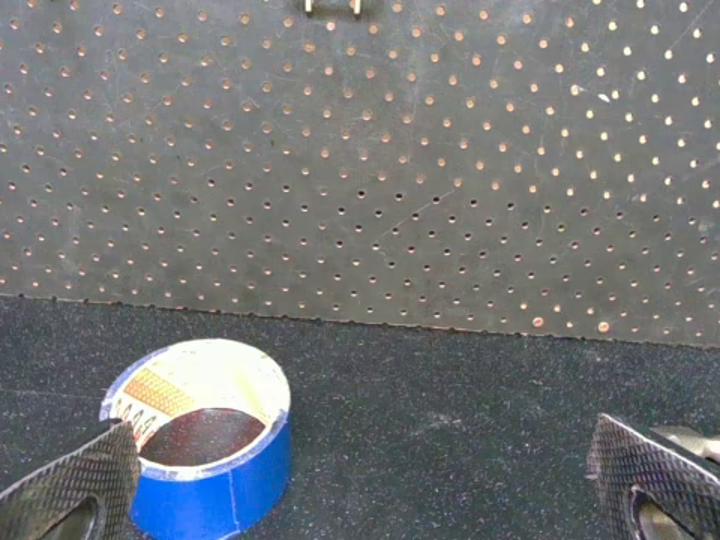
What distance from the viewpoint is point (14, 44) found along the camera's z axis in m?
0.306

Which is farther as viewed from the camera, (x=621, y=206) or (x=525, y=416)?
(x=621, y=206)

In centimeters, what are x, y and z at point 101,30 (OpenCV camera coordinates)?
(-15.7, -14.6, 30.0)

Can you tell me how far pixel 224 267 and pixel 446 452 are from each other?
0.203 metres

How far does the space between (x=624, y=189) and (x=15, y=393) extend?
1.339ft

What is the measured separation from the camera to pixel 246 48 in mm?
300

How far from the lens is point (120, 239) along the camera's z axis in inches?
14.22

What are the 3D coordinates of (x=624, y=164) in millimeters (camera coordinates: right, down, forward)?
(172, -69, 317)

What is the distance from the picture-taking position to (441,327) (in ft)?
1.239

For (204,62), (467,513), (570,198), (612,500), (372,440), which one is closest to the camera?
(612,500)

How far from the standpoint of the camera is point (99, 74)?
311mm

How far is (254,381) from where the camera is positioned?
27.5 centimetres

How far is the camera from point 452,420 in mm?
299

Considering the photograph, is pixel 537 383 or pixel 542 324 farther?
pixel 542 324

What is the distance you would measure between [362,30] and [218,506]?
266mm

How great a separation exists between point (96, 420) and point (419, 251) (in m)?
0.230

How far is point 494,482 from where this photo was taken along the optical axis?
26.2 centimetres

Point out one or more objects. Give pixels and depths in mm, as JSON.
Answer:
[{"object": "tape roll", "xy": [201, 435], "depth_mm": 279}]
